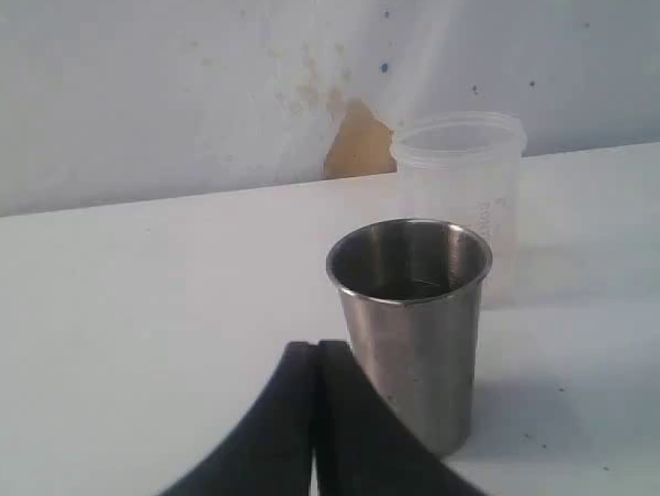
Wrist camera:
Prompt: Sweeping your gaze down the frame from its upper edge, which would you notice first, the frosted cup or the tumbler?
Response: The frosted cup.

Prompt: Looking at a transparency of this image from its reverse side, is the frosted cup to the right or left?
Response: Left.

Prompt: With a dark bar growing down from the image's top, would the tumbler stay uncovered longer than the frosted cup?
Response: Yes.

